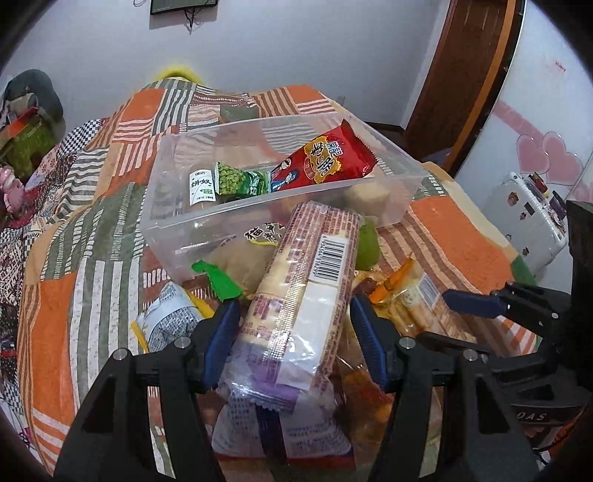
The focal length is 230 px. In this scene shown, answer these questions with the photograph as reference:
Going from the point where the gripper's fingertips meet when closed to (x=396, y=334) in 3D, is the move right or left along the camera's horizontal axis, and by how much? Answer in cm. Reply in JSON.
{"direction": "right", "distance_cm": 4.0}

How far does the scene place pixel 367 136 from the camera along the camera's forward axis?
0.26m

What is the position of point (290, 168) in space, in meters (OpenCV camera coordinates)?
(-0.008, -0.076, 0.232)

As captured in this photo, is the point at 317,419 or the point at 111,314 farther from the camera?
the point at 111,314

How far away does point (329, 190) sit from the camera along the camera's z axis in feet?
0.55

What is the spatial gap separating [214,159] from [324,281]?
228mm

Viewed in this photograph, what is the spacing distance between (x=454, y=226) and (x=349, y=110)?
189.5 centimetres

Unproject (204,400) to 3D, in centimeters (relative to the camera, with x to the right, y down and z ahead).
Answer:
(-6.6, 11.3, 12.1)

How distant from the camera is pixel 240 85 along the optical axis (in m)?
1.26

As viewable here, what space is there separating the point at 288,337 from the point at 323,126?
0.28m

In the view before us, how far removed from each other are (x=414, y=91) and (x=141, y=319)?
2.57 metres

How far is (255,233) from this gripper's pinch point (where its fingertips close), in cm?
5.5

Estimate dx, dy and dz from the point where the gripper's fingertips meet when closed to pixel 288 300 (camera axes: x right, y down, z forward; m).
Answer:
(-0.004, -0.007, -0.029)

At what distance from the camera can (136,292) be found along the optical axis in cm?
17.7

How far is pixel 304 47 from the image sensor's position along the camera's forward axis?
3.816 feet

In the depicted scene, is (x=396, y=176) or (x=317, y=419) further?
(x=396, y=176)

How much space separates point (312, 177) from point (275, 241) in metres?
0.08

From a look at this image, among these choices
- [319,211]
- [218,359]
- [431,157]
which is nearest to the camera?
[218,359]

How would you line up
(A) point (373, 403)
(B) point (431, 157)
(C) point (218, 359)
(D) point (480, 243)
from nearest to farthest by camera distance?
(C) point (218, 359)
(A) point (373, 403)
(D) point (480, 243)
(B) point (431, 157)

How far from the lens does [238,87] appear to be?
126.5cm

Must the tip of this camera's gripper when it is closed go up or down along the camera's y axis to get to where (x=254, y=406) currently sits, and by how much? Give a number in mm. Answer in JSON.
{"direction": "down", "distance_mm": 43}

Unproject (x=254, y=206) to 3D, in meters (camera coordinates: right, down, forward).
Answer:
(-0.029, -0.023, 0.151)

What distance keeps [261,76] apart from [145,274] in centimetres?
158.3

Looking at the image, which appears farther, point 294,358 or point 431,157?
point 431,157

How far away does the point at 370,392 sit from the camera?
103 mm

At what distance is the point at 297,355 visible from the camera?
0.09 m

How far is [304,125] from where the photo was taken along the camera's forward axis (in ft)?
0.90
